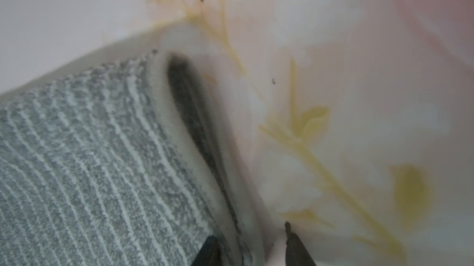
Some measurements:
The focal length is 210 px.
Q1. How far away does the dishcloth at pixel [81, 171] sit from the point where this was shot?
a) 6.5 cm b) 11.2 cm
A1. b

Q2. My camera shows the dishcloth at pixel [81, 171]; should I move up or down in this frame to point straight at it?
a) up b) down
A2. a

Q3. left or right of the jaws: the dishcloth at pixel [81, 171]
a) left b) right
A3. a

